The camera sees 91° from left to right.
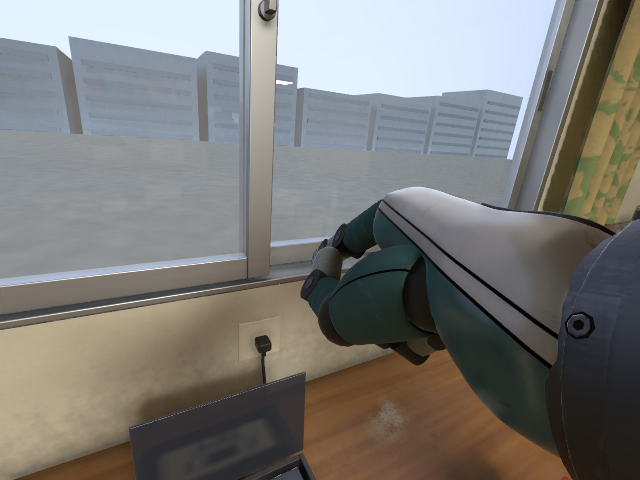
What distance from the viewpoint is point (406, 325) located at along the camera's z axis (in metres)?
0.090

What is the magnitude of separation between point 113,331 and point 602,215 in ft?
4.257

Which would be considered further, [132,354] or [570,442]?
[132,354]

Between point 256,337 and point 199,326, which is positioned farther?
point 256,337

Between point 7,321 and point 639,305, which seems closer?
point 639,305

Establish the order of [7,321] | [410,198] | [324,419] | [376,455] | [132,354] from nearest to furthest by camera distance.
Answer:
[410,198], [7,321], [132,354], [376,455], [324,419]

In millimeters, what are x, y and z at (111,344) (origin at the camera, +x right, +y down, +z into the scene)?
(-315, 158, 478)

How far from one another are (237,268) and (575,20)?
1027 mm

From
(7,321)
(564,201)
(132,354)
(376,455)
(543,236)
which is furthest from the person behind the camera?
(564,201)

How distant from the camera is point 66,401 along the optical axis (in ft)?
1.554

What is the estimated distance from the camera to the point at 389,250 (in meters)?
0.098

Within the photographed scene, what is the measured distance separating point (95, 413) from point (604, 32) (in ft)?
4.553

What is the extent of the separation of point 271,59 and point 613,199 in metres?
1.083

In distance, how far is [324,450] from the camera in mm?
552

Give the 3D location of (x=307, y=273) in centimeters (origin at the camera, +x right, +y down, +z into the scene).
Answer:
(-2.4, 6.5, 61.4)

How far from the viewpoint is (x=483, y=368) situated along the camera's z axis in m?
0.063

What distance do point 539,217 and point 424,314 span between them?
0.035 m

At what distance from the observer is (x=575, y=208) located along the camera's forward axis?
87.3 centimetres

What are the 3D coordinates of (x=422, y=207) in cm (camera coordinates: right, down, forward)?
(3.3, -1.1, 10.3)

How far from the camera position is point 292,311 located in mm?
623

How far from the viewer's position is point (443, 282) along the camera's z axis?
73 mm

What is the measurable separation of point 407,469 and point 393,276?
59.5cm

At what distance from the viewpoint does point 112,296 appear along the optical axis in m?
0.467
